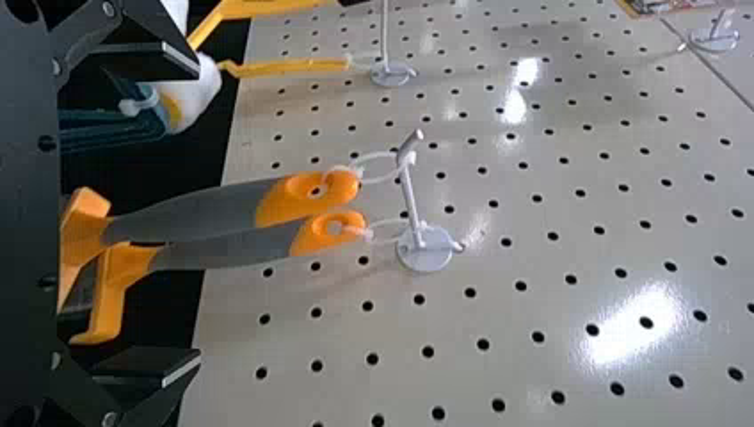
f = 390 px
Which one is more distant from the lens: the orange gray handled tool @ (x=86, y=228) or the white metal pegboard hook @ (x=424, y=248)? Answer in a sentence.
As for the orange gray handled tool @ (x=86, y=228) and the white metal pegboard hook @ (x=424, y=248), the farther away is the white metal pegboard hook.
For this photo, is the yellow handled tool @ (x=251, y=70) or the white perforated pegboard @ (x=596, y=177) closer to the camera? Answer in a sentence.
Weighing the yellow handled tool @ (x=251, y=70) against the white perforated pegboard @ (x=596, y=177) for camera distance, the nearer is the white perforated pegboard.
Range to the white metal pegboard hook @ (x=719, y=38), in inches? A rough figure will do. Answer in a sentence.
The scene depth at the white metal pegboard hook @ (x=719, y=38) is 13 inches.
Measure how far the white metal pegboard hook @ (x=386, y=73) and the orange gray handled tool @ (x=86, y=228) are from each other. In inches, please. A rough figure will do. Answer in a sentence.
The direct distance between the white metal pegboard hook @ (x=386, y=73) and the orange gray handled tool @ (x=86, y=228) works out to 10 inches.
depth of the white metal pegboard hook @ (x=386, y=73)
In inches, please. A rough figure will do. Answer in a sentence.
The white metal pegboard hook @ (x=386, y=73) has a depth from the camera of 13 inches.
